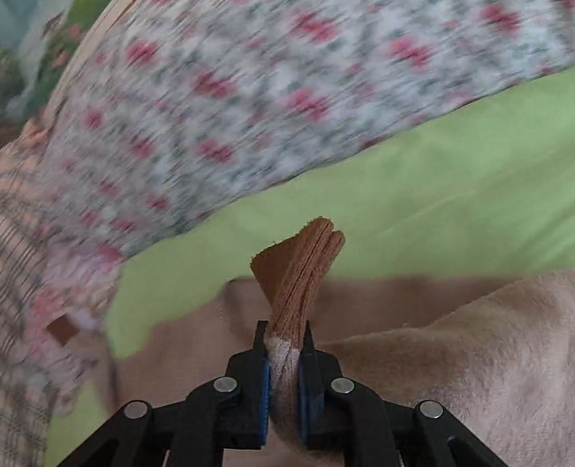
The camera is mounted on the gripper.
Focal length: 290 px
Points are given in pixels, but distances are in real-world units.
Between point (x=261, y=79) and point (x=103, y=135), what's the distance? Tell me briefly. Around 11.0 in, point to point.
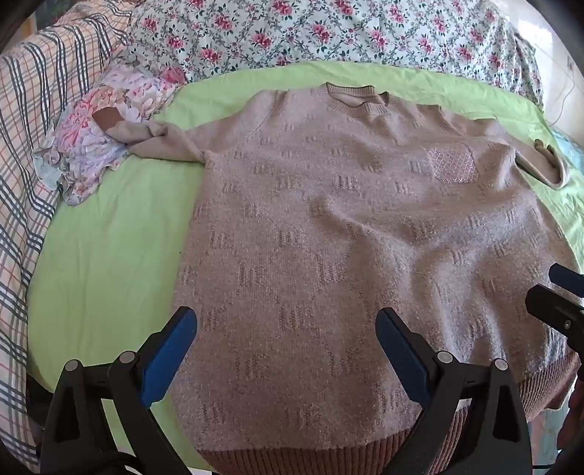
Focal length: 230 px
Between point (x=270, y=81) and point (x=393, y=273), what's the distance? Tell me briefly. Around 19.2 in, point to point.
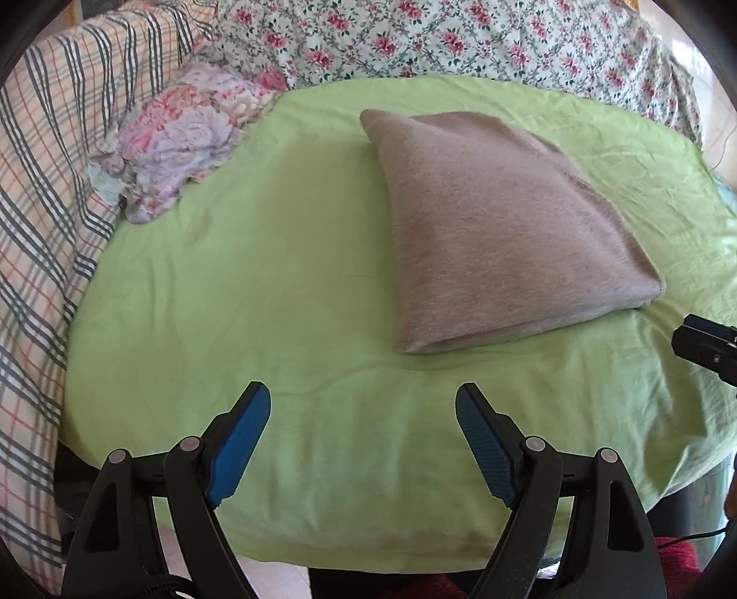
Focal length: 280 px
Between point (x=264, y=261) and point (x=464, y=326), what's the distance? Tell me briefly. Around 7.1 in, point to point.
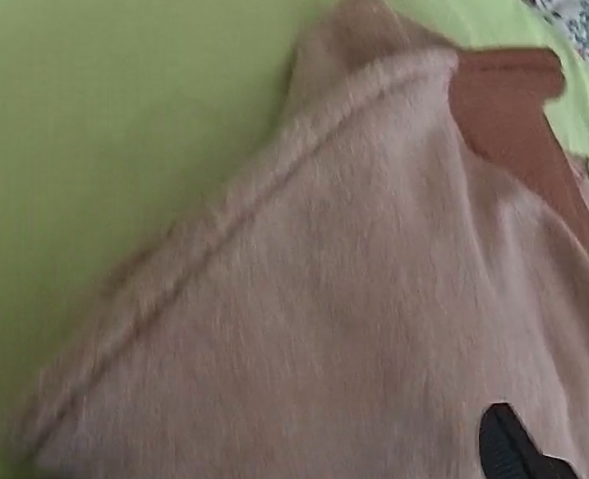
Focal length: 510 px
Between point (x=190, y=260) and point (x=91, y=309), what's the distance? Tell me briefly. Around 1.2 in, point to point.
